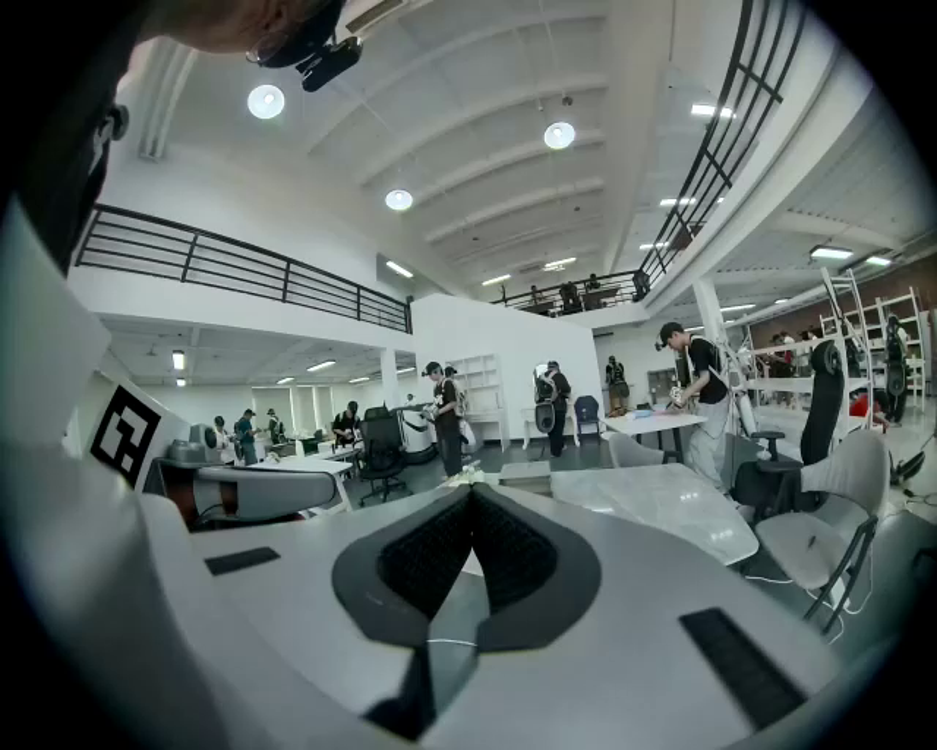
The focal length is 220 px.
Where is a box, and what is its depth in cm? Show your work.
Pixel: (523, 473)
Edge pixels: (499, 479), (551, 479)
Span in pixels = 551 − 499 = 52 px
True span ≈ 23.2 cm
Depth = focal length × true span / span in pixels = 220 × 23.2 / 52 = 98.2 cm
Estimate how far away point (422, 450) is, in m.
4.010
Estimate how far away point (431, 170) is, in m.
3.986
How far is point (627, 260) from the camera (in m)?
6.427
